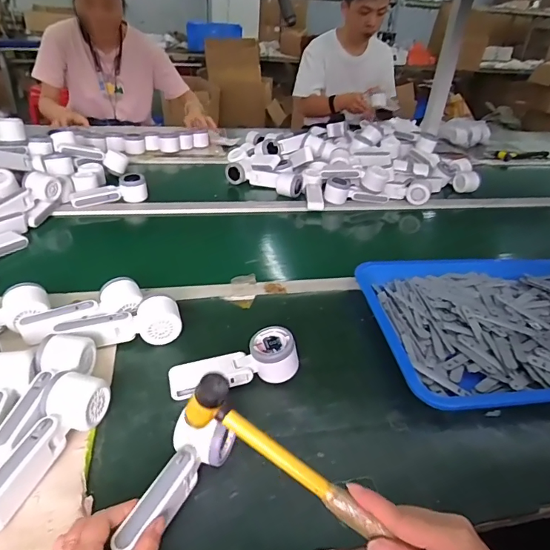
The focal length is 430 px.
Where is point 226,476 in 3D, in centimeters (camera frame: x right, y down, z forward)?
(-5.2, 21.6, 46.1)

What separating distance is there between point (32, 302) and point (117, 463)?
0.914 ft

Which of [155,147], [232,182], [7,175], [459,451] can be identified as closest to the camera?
[459,451]

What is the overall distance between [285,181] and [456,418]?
72.3cm

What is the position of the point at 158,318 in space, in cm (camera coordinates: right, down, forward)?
(-16.5, 6.1, 60.8)

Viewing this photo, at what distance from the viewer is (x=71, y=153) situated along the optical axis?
41.73 inches

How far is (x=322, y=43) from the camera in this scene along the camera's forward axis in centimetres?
186.7

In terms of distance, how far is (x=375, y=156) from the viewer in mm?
1184

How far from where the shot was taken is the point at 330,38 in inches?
72.36

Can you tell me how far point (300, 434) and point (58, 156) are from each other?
0.886 meters

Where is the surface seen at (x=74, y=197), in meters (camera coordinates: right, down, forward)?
(-0.457, -0.176, 0.978)

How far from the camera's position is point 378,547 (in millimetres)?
314

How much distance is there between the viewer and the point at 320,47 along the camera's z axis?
184.5cm

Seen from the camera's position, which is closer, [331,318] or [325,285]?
[331,318]

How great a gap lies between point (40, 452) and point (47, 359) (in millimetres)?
124

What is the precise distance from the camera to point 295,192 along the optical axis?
1.110 metres

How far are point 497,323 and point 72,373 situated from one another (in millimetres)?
611

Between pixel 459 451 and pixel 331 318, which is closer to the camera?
pixel 459 451

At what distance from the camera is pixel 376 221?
1160mm

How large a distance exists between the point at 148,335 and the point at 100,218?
19.57 inches

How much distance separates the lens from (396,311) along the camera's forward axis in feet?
2.216

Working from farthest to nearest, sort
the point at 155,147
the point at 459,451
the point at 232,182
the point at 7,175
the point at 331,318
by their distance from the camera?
the point at 155,147 → the point at 232,182 → the point at 7,175 → the point at 331,318 → the point at 459,451

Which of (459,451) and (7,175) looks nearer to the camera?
(459,451)
